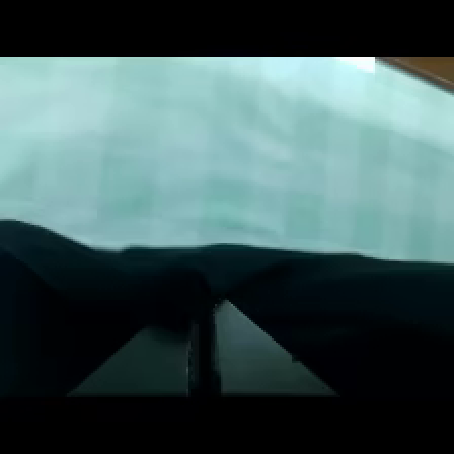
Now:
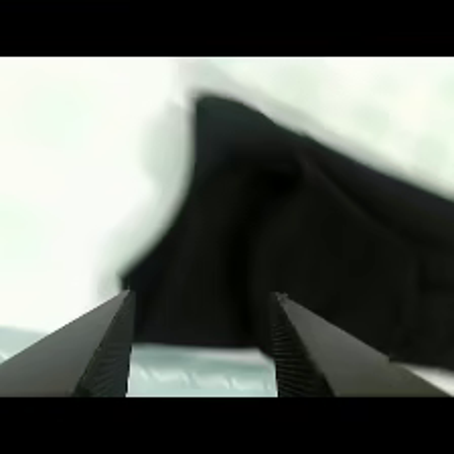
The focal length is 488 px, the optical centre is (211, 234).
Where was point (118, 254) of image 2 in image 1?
out of view
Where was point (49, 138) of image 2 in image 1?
out of view
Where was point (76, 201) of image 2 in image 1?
out of view
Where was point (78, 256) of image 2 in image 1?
out of view
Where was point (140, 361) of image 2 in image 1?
out of view
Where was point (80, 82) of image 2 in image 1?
out of view
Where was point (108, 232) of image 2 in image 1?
out of view
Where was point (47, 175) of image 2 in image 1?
out of view
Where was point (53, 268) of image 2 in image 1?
out of view
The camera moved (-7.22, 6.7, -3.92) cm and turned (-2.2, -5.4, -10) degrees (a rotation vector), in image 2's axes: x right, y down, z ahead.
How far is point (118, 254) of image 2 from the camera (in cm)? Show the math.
In image 1: out of view, so can't triangulate
Estimated depth: about 31.4 cm
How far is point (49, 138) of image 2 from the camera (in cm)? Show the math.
In image 1: out of view, so can't triangulate
Estimated depth: about 27.9 cm
